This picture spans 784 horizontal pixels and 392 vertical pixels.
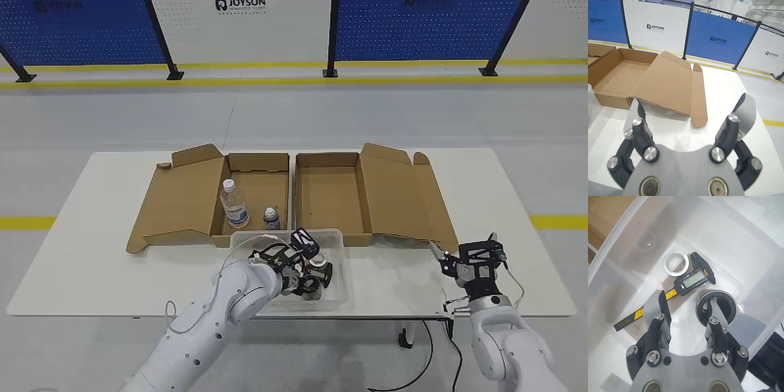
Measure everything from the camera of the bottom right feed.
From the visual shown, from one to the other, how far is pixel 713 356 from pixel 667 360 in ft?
0.10

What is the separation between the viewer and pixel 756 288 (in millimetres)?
176

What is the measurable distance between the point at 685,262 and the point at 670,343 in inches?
6.67

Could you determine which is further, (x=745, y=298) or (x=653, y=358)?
(x=745, y=298)

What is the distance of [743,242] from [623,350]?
353mm

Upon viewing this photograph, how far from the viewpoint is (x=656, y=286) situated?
0.611ft

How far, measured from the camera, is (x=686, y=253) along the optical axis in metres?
0.18

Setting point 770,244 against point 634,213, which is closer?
point 634,213

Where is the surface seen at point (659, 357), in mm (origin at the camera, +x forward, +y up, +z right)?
(57, -43, -18)

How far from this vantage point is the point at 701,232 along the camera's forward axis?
7.20 inches

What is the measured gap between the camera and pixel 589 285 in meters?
0.09

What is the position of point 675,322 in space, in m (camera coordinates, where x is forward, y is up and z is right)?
(0.184, -0.060, -0.021)

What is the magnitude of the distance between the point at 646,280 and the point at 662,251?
0.07m

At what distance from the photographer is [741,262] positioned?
0.586ft

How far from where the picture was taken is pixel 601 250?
0.291 feet

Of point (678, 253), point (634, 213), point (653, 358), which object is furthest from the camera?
point (678, 253)

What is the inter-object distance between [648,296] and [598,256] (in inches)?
4.31

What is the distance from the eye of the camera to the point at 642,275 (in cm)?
17.4

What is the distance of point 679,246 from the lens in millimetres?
184

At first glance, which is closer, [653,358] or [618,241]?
[653,358]

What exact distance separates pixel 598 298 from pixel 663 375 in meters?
0.13

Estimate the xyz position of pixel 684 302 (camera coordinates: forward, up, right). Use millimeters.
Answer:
(183, -17, -4)

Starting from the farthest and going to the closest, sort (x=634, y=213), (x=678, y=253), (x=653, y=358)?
(x=678, y=253) > (x=634, y=213) > (x=653, y=358)
